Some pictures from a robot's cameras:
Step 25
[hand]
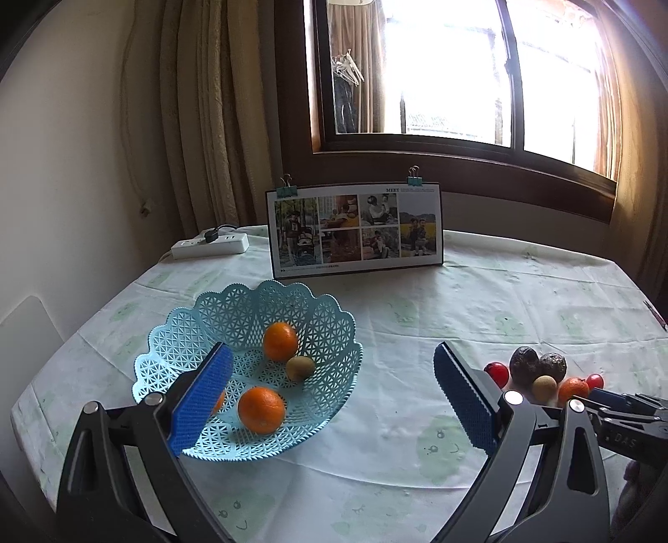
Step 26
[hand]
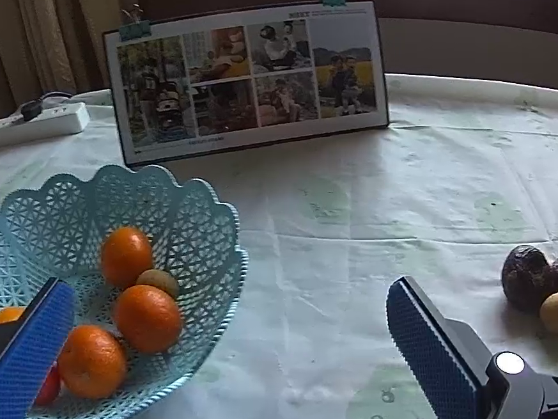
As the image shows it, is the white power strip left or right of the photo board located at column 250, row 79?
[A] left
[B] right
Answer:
[A] left
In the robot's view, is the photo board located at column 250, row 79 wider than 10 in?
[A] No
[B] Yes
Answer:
[A] No
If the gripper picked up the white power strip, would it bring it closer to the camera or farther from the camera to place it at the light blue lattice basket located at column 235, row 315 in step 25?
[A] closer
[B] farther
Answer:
[A] closer
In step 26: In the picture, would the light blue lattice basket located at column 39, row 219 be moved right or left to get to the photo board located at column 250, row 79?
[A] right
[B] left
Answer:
[A] right
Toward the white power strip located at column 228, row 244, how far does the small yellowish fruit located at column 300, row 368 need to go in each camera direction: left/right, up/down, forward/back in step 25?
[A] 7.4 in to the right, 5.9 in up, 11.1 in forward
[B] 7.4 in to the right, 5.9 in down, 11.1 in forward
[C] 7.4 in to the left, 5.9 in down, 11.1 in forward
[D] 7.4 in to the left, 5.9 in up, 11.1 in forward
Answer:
[D] 7.4 in to the left, 5.9 in up, 11.1 in forward
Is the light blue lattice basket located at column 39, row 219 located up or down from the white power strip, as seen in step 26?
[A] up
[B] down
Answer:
[B] down
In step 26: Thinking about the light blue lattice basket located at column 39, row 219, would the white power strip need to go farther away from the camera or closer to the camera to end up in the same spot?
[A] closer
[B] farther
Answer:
[A] closer
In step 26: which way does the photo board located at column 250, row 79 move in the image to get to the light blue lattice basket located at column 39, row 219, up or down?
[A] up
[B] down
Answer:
[B] down
